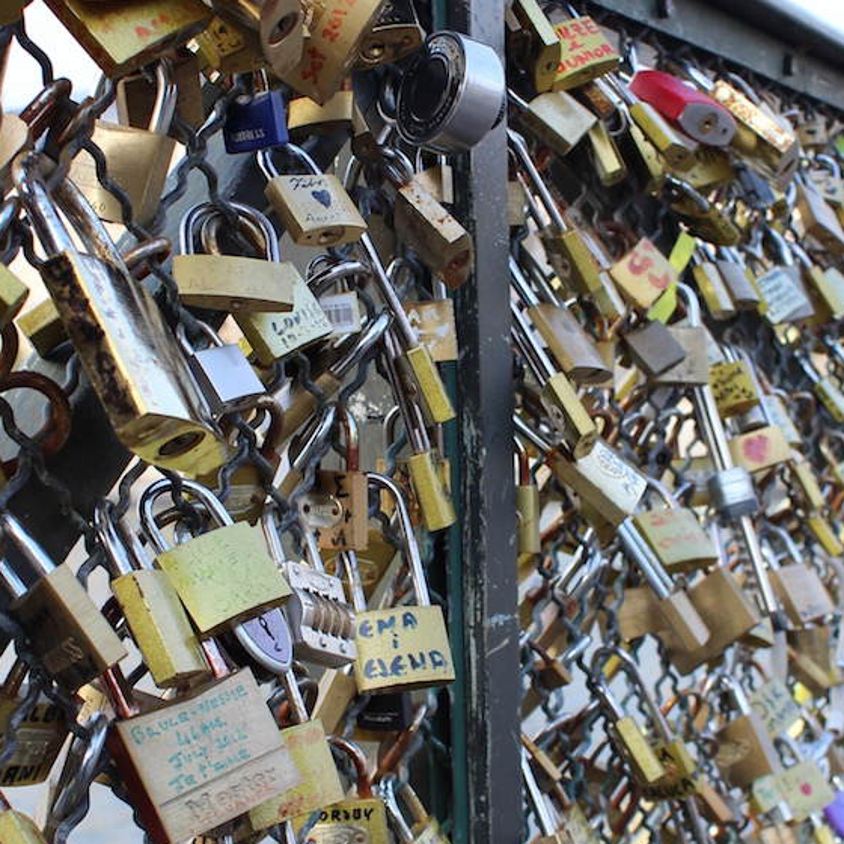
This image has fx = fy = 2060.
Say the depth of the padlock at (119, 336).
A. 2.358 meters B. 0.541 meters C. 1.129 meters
B.
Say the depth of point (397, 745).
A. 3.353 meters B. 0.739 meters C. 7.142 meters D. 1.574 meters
B.
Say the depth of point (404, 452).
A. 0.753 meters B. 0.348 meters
A.
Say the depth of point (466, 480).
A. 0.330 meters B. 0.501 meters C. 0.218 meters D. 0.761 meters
D.
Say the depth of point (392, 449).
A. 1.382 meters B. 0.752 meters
B.
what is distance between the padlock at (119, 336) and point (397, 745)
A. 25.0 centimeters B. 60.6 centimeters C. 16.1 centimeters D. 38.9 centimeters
A.
